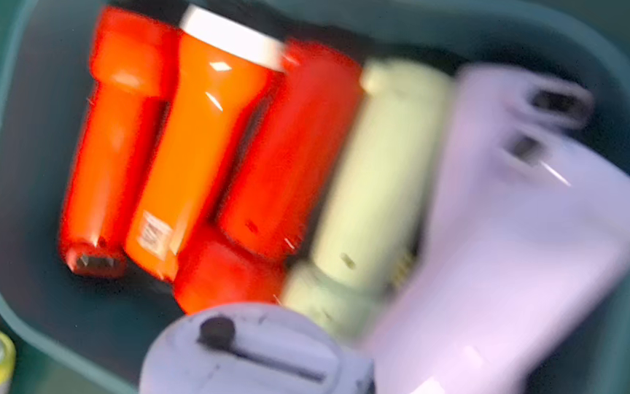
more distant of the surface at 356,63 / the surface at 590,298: the surface at 356,63
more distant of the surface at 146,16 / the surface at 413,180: the surface at 146,16
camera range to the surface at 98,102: 21.7 centimeters
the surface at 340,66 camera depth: 20.8 centimeters
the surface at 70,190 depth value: 22.5 centimeters
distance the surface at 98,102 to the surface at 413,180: 14.5 centimeters
